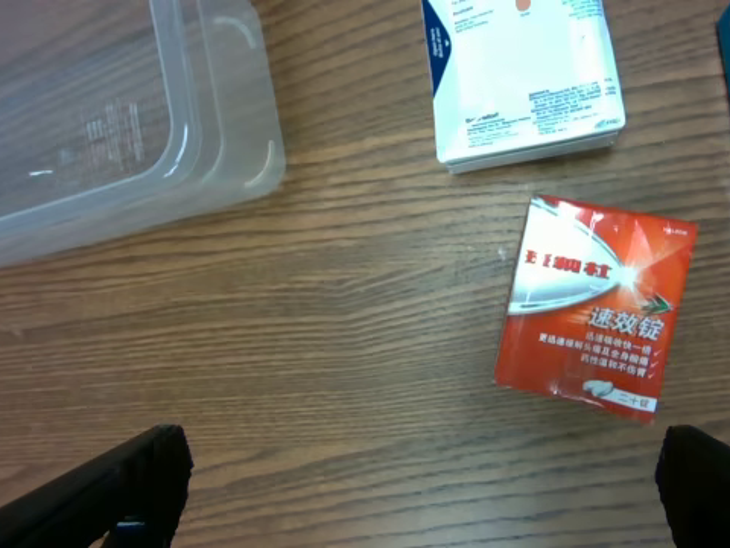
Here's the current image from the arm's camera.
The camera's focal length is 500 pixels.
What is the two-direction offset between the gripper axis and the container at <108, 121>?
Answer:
19.4 centimeters to the left, 3.0 centimeters up
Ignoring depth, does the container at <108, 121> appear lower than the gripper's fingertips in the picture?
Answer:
no
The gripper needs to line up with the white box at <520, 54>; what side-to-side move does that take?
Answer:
4.3 centimeters to the right
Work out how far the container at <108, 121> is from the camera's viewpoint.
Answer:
around 30.5 centimeters
